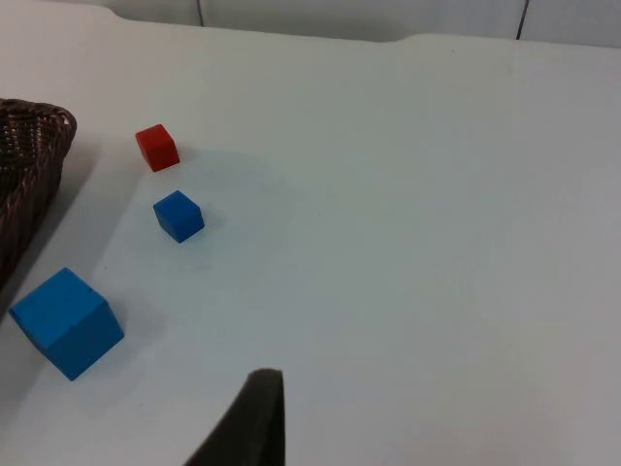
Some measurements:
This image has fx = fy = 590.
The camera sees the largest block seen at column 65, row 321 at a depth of 41 cm.
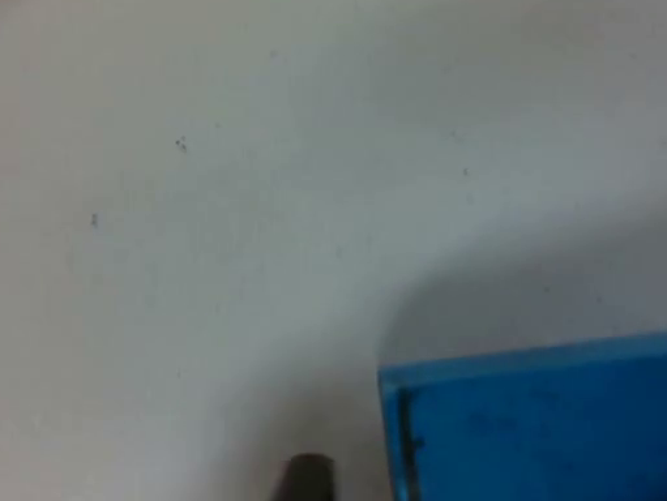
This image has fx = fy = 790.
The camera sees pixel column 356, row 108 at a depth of 13 cm.
